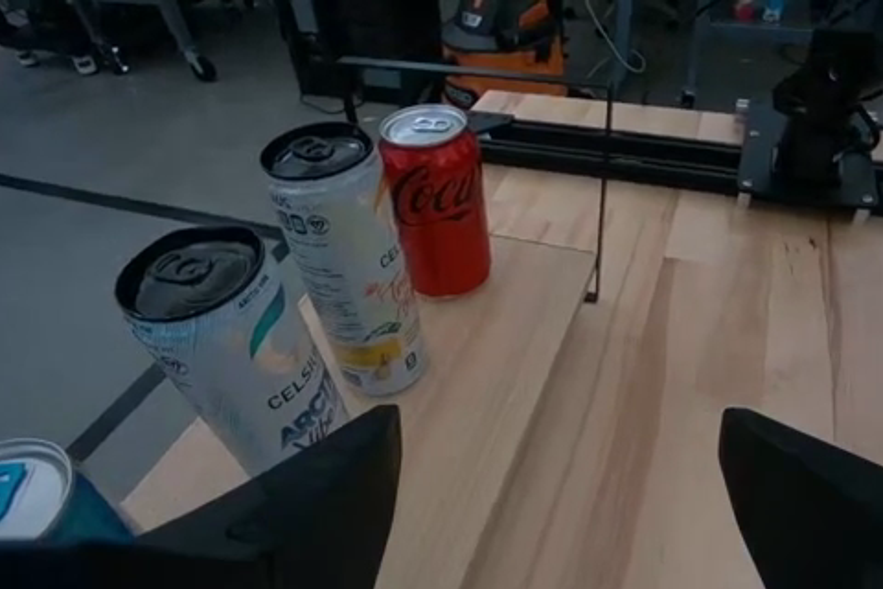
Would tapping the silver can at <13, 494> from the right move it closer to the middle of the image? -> no
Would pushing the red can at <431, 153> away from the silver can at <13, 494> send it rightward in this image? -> yes
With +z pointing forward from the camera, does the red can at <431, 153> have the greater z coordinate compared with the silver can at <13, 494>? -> yes
